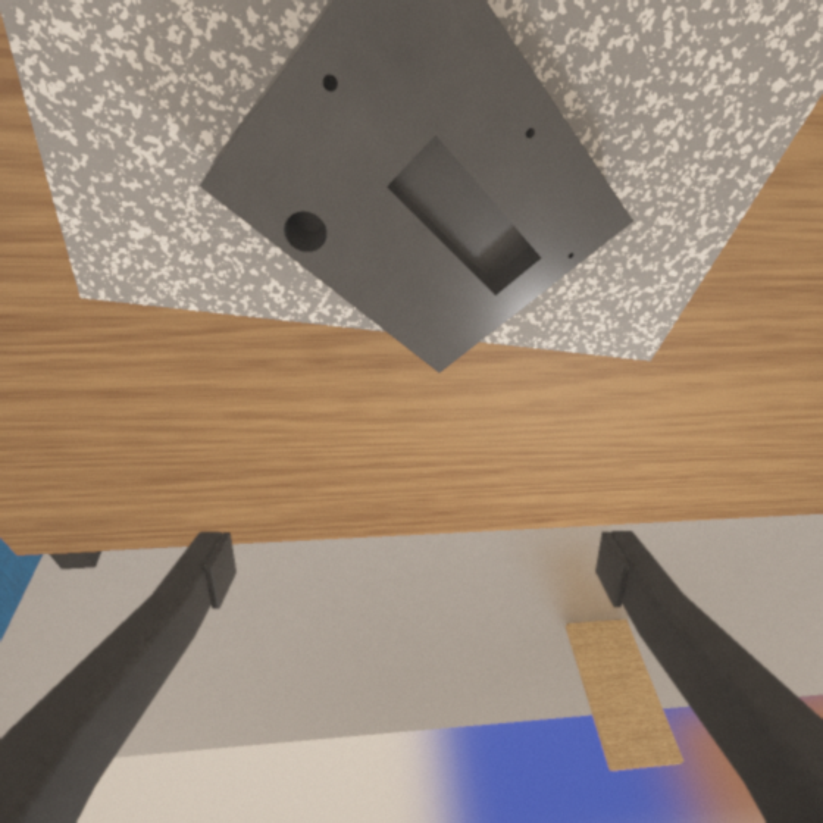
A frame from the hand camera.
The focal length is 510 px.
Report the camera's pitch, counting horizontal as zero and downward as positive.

46°

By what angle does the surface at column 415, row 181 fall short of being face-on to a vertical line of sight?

0°

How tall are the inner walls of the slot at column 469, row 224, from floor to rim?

2.4 cm

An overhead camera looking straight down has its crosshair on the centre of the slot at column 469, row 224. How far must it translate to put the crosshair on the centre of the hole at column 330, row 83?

11.7 cm

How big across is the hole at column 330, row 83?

0.8 cm

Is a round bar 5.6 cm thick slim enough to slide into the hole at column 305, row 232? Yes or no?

no

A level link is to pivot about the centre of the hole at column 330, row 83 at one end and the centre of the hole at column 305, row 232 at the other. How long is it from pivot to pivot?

8.7 cm

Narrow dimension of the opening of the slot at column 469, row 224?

4.2 cm

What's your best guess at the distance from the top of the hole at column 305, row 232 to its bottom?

3.3 cm

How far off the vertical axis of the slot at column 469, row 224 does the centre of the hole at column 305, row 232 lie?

10.8 cm

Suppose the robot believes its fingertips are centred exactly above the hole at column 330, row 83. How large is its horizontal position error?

7.0 cm

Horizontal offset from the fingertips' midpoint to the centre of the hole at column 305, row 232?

5.1 cm

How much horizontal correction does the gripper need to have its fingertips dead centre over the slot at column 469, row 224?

6.2 cm

